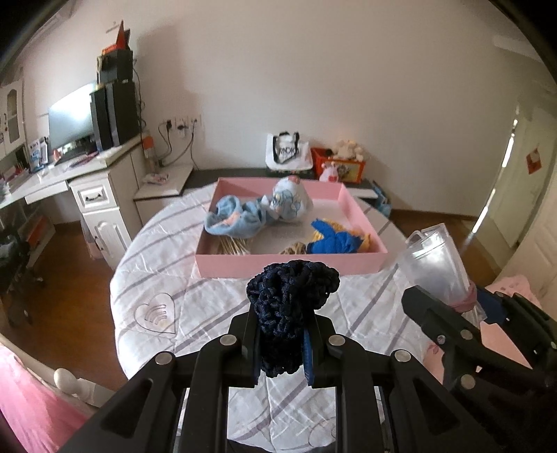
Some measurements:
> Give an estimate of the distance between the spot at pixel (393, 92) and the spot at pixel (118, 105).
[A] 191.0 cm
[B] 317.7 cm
[A] 191.0 cm
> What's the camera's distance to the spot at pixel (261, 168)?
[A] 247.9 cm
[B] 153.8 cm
[B] 153.8 cm
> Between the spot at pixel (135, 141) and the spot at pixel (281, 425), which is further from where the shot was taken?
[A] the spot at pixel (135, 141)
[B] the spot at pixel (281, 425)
[A] the spot at pixel (135, 141)
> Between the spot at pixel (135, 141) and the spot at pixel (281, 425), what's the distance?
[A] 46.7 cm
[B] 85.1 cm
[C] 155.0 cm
[C] 155.0 cm
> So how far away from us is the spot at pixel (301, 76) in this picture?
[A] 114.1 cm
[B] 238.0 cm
[A] 114.1 cm
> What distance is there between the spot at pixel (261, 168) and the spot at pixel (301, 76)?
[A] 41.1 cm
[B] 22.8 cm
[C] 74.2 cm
[C] 74.2 cm
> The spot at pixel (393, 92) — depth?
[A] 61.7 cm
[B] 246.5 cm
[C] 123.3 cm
[C] 123.3 cm
